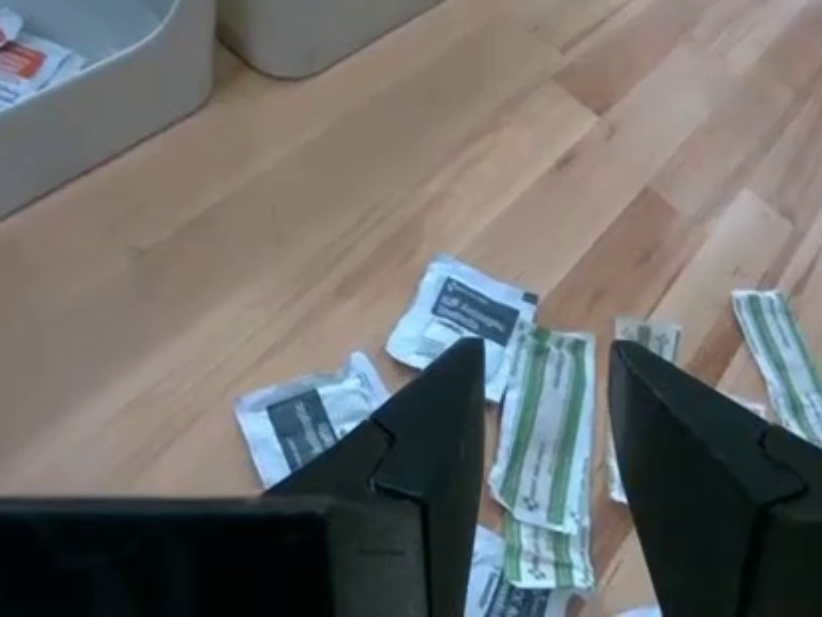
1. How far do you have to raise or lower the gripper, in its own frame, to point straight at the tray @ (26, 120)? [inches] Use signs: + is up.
1.0
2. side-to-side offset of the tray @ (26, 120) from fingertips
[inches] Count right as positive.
-6.8
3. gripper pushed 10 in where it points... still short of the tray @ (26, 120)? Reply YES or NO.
NO
